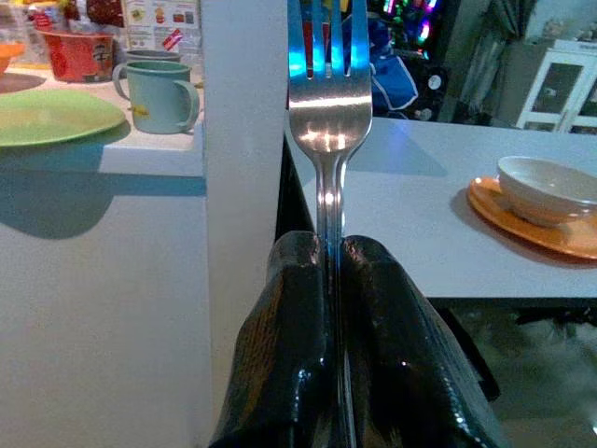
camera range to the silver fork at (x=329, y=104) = 113 mm
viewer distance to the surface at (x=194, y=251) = 477 mm
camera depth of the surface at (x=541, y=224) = 490 mm
